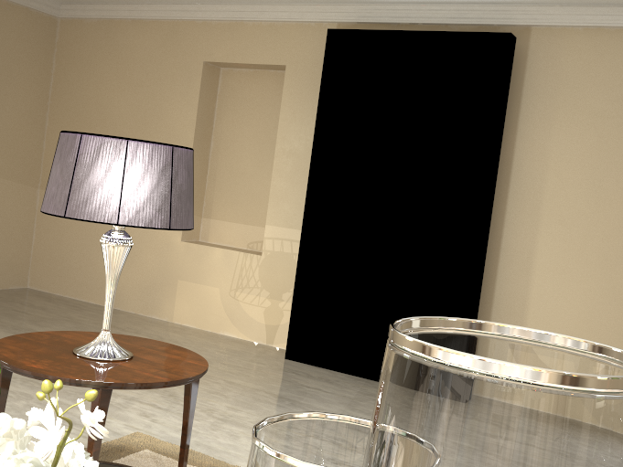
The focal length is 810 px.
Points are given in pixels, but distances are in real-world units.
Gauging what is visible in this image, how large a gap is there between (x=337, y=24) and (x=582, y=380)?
198 inches

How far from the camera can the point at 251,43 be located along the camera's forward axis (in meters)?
5.72

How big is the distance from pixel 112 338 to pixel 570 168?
10.3 feet

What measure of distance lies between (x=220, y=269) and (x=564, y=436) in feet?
17.2

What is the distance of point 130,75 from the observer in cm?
621

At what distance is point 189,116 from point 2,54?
5.10ft

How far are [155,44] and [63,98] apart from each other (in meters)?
0.99

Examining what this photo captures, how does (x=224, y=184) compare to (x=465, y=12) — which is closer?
(x=465, y=12)

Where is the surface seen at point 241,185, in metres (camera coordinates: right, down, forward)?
(-0.52, -0.35, 6.01)

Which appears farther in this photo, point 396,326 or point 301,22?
point 301,22

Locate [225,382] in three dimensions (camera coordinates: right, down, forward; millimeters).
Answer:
(-473, 818, 4448)

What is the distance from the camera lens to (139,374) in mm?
2369

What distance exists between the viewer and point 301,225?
552 centimetres

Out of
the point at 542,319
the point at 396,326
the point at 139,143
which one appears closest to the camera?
the point at 396,326

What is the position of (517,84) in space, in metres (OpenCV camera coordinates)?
(1.23, -0.89, 4.87)

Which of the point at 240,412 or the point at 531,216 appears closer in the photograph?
the point at 240,412

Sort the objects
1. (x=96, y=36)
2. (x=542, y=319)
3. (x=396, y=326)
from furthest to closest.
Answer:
(x=96, y=36) > (x=542, y=319) > (x=396, y=326)

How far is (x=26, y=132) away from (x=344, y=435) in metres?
5.92

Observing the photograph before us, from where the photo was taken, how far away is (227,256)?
5.79 metres

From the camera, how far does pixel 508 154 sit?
16.1 feet

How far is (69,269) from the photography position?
21.2 feet

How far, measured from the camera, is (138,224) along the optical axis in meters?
2.33

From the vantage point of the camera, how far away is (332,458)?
1091 mm
